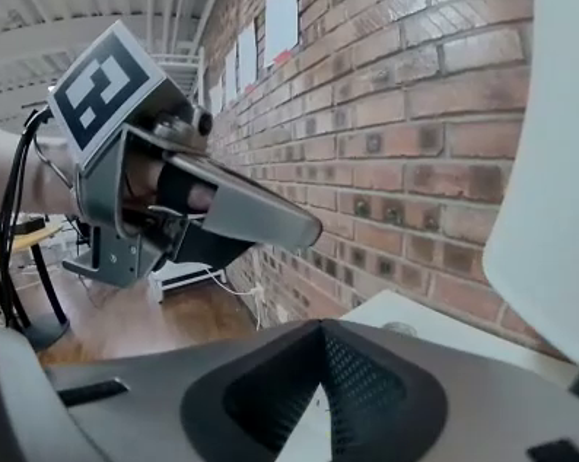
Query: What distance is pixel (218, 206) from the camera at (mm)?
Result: Looks like 117 mm.
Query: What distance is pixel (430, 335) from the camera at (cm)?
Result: Approximately 27.5 cm.
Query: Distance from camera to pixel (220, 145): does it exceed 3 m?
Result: no
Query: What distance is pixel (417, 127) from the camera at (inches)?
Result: 11.1 in or so.
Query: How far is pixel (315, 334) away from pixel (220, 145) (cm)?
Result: 141.4 cm or so.
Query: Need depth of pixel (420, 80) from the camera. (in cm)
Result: Roughly 25.2 cm.
